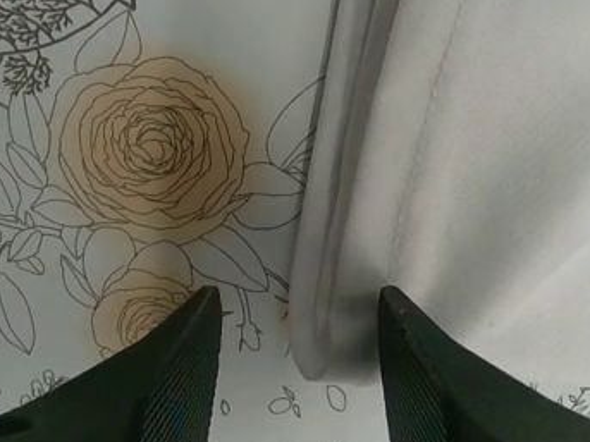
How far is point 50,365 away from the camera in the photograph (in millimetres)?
156

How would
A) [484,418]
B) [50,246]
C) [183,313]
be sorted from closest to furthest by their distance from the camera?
[484,418] < [183,313] < [50,246]

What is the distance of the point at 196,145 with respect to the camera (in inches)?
5.56

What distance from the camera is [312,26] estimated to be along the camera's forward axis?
135 mm

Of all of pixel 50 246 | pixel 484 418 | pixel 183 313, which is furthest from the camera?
pixel 50 246

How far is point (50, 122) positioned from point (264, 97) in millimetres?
43

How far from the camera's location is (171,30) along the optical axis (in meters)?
0.132

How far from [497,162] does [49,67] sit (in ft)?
0.310

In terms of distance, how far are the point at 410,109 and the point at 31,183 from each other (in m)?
0.080

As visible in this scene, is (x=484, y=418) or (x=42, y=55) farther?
(x=42, y=55)

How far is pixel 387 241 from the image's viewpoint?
149mm

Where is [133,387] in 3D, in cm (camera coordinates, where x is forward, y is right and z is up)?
(8.9, -2.1, -2.2)

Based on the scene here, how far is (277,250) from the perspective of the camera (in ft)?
0.499

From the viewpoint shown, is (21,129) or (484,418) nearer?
(484,418)

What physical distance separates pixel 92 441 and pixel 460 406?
0.139 ft

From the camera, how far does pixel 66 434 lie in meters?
0.071

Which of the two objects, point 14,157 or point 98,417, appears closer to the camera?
point 98,417

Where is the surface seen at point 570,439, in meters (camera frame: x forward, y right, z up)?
(0.068, 0.028, -0.022)

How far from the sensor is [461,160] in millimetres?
145

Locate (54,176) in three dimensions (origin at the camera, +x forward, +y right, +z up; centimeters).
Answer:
(14.0, -5.0, 0.9)

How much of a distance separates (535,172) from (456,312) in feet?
0.119

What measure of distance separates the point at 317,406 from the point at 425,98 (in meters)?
0.080

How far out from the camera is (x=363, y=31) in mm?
136
